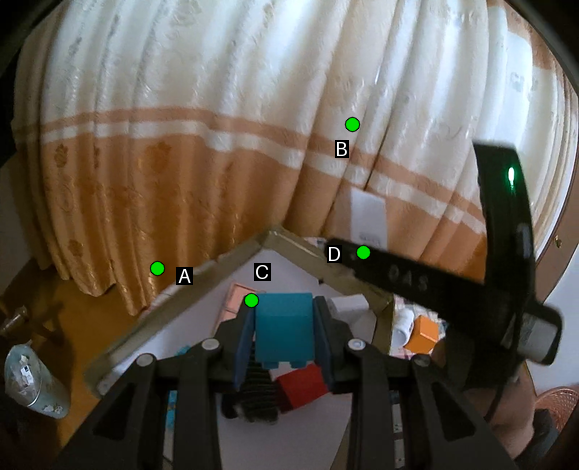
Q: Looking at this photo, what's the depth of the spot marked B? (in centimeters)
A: 33.8 centimetres
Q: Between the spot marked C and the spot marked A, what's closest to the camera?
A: The spot marked C
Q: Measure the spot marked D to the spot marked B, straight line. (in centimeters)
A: 33.5 centimetres
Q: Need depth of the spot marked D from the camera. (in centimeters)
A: 10.3 centimetres
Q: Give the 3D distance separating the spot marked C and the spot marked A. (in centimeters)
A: 57.0 centimetres
